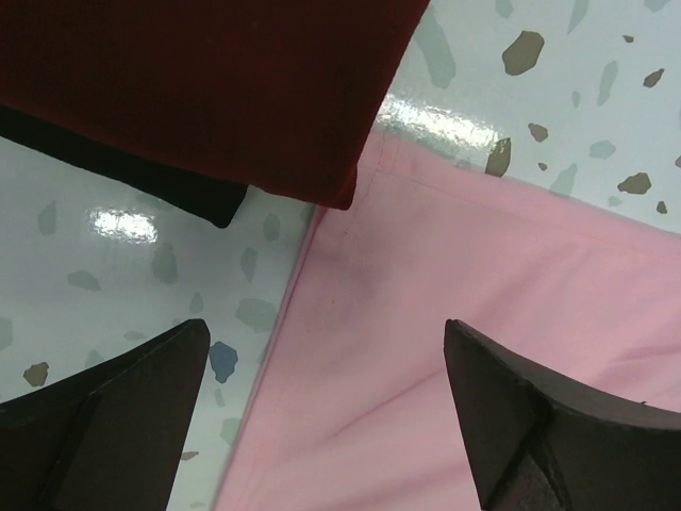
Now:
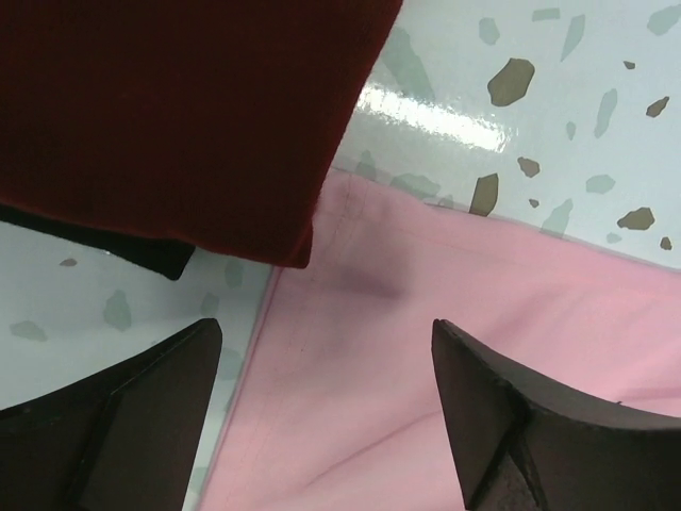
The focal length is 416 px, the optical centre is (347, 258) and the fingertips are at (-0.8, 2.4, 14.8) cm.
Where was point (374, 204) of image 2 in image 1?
[404, 160]
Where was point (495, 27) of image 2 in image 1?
[509, 1]
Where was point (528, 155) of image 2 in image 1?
[537, 122]
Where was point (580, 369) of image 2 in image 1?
[586, 328]
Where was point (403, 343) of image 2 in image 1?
[424, 297]
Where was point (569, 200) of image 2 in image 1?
[574, 164]
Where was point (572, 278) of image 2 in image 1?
[577, 238]
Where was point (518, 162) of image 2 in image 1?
[529, 127]
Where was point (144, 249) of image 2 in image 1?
[198, 195]
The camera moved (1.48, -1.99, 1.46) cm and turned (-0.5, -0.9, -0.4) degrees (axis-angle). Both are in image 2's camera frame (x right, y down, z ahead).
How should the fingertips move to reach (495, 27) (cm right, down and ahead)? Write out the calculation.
Same point in image 1: (509, 1)
Lens distortion: small
Corrected for the turn = (509, 1) rotated by (0.5, 0.9, 0.4) degrees = (519, -5)
Shift in y = -5 - 27 = -32 px
Pixels from centre = -5 - 258 = -263 px
Depth = (focal length · move down - pixels from centre · move ahead) / shift = (416 · (-1.99) - (-263) · 1.46) / (-32) = (-827.84 - (-383.98)) / (-32) = -443.86 / (-32) = 13.9 cm
Right of the camera = (x - centre x) · depth / focal length = (495 - 347) · 13.9 / 416 = 4.9 cm
Down from the camera = (y - centre y) · depth / focal length = (27 - 258) · 13.9 / 416 = -7.7 cm
Offset = (right, down, depth) - fingertips = (4.9, -7.7, 13.9) - (-0.8, 2.4, 14.8) = (5.7, -10.1, -0.9) cm
If I closed now, would that point be between the fingertips? no
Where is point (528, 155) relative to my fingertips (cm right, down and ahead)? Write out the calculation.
Same point in image 1: (537, 122)
Lens distortion: small
Corrected for the turn = (537, 122) rotated by (0.5, 0.9, 0.4) degrees = (546, 118)
Shift in y = 118 - 155 = -37 px
Pixels from centre = 118 - 258 = -140 px
Depth = (focal length · move down - pixels from centre · move ahead) / shift = (416 · (-1.99) - (-140) · 1.46) / (-37) = (-827.84 - (-204.4)) / (-37) = -623.44 / (-37) = 16.8 cm
Right of the camera = (x - centre x) · depth / focal length = (528 - 347) · 16.8 / 416 = 7.3 cm
Down from the camera = (y - centre y) · depth / focal length = (155 - 258) · 16.8 / 416 = -4.2 cm
Offset = (right, down, depth) - fingertips = (7.3, -4.2, 16.8) - (-0.8, 2.4, 14.8) = (8.1, -6.6, 2.0) cm
If I closed now, would that point be between the fingertips? no
